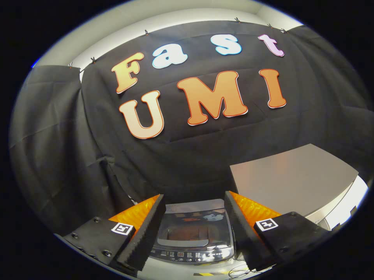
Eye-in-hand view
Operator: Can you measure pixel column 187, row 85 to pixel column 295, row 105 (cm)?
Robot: 75.3 cm
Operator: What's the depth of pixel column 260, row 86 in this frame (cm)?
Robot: 60.5 cm
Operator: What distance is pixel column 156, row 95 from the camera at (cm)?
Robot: 71.4 cm
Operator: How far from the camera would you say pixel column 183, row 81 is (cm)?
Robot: 66.6 cm
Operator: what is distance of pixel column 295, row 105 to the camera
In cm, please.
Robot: 58.4 cm
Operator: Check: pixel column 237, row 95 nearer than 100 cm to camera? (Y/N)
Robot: Y
